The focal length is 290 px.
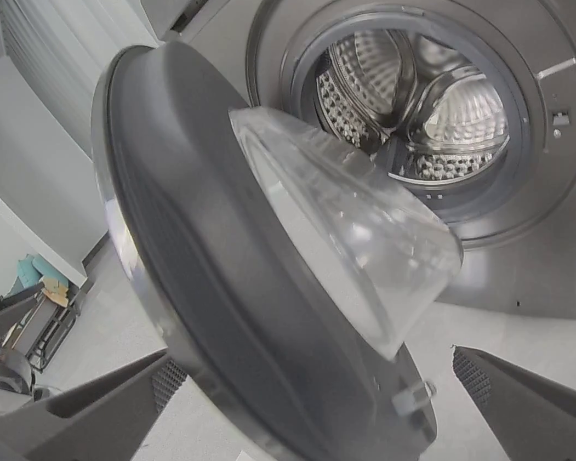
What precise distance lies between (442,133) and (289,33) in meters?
0.446

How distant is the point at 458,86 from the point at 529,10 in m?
0.382

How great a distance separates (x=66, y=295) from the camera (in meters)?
2.144

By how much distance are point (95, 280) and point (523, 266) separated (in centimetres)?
304.3

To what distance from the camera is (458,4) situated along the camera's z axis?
0.585 feet

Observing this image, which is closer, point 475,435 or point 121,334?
point 475,435

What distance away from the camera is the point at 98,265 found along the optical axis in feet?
8.891

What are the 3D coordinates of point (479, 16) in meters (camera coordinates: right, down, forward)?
(0.166, -0.187, 0.176)

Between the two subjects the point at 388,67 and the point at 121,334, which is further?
the point at 121,334

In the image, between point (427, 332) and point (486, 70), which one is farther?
point (427, 332)

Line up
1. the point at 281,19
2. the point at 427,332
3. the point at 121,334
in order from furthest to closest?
the point at 121,334
the point at 427,332
the point at 281,19

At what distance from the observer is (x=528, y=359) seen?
16.63 inches

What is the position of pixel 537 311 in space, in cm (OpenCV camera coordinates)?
(48.1, 17.1, 42.7)

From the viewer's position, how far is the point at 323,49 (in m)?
0.291

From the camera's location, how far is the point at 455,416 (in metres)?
0.449

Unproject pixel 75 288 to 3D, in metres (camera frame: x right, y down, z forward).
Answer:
(-1.946, 0.551, 2.285)

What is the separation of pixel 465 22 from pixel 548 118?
0.129m

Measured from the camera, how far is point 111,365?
1.335m

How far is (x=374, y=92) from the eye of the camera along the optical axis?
0.615m

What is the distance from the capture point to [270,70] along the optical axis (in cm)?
36.7

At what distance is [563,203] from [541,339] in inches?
13.99

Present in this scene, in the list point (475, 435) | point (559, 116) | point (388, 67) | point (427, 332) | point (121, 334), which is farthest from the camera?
point (121, 334)

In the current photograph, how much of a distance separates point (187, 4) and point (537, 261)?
25.18 inches
